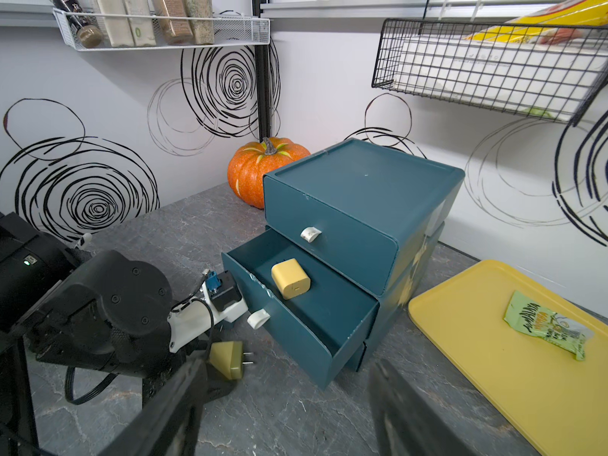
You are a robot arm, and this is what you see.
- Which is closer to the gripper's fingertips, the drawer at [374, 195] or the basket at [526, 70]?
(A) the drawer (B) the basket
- A
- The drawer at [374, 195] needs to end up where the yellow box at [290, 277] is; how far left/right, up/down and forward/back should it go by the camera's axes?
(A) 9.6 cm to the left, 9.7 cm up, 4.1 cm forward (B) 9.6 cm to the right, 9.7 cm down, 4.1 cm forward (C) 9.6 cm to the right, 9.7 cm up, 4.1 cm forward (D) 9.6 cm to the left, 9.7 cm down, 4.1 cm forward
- D
